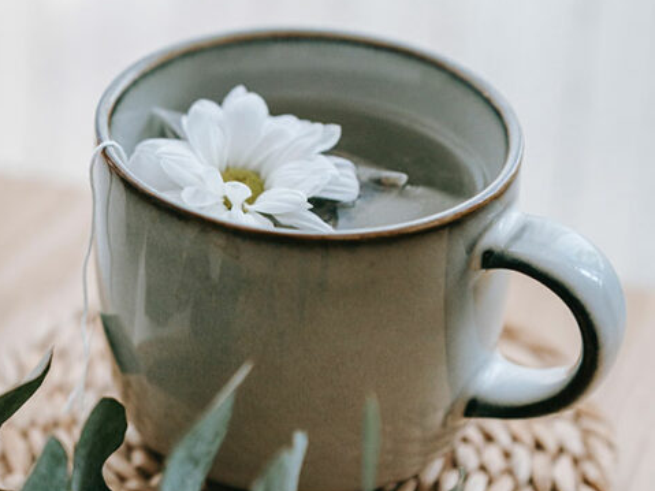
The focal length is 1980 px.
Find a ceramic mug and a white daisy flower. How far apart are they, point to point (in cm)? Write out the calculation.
Ceramic mug: at (331, 281), depth ≈ 41.5 cm
White daisy flower: at (246, 164), depth ≈ 45.5 cm
Difference across the image ≈ 3.2 cm
Depth difference = 45.5 − 41.5 = 4.0 cm
Total distance = √(difference across the image² + depth difference²) = √(3.2² + 4.0²) = 5.1 cm
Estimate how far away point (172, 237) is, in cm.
42.3
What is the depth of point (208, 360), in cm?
43.5
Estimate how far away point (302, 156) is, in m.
0.451
